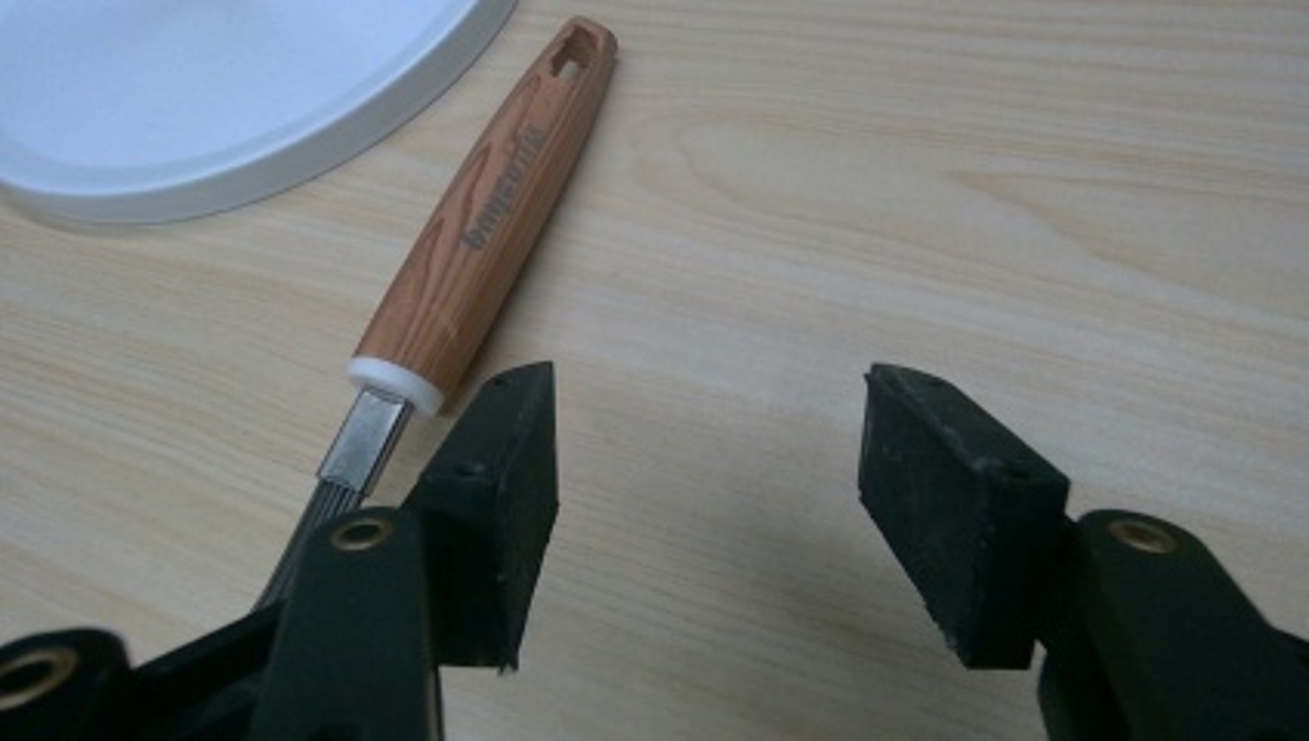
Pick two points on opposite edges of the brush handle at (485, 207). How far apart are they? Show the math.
Actual span ≈ 2.2 cm
Opposite edges: (448, 187), (534, 234)
Apparent span = √((534 - 448)² + (234 - 187)²) = 98 px
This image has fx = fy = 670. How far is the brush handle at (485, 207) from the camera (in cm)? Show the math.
Depth = focal length × actual span / apparent span = 670 × 2.2 / 98 = 15.0 cm
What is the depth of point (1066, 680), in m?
0.07
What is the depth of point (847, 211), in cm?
16.1
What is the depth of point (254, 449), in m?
0.16
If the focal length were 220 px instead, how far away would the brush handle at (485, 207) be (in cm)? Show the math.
Depth = focal length × actual span / apparent span = 220 × 2.2 / 98 = 4.9 cm
